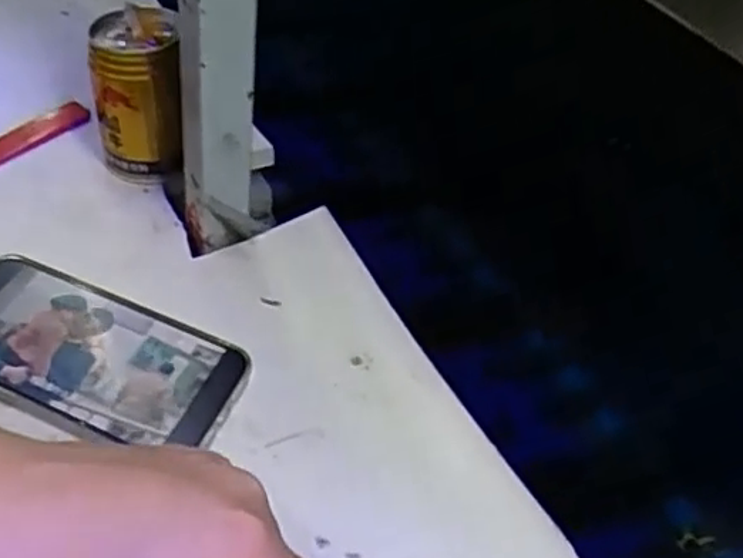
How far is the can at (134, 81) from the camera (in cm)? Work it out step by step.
Opposite edges: (132, 3), (141, 180)
Real size: about 11.3 cm
Size in pixels = sqrt((141 - 132)^2 + (180 - 3)^2) = 177 px
Focal length: about 820 px
Depth = focal length * real size / size in pixels = 820 * 11.3 / 177 = 52.4 cm
